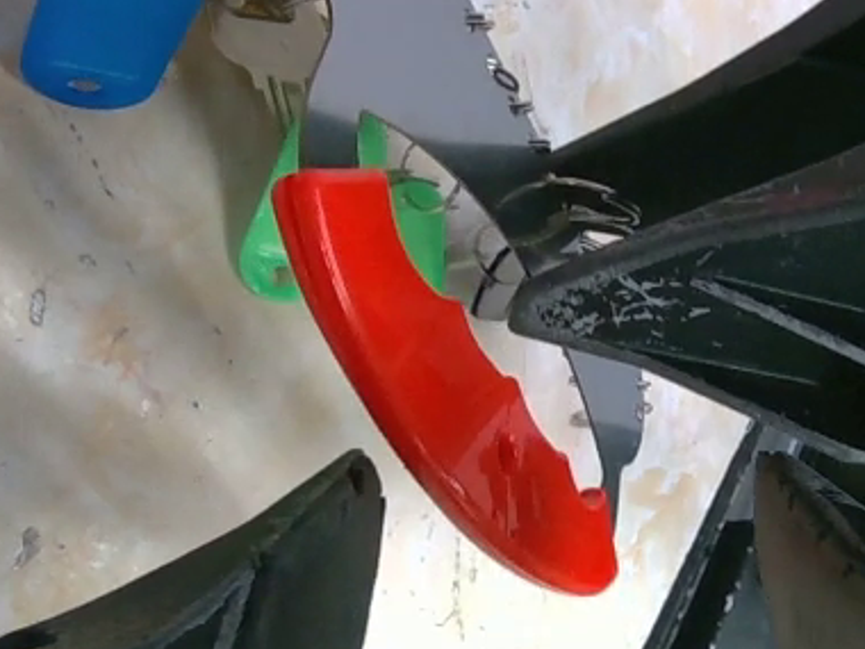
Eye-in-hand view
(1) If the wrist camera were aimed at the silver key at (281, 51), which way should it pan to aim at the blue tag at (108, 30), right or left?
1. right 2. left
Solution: 2
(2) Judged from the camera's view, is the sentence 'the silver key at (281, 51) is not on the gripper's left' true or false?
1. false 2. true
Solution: 1
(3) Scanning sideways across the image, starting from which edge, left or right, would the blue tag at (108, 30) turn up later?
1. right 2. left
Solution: 1
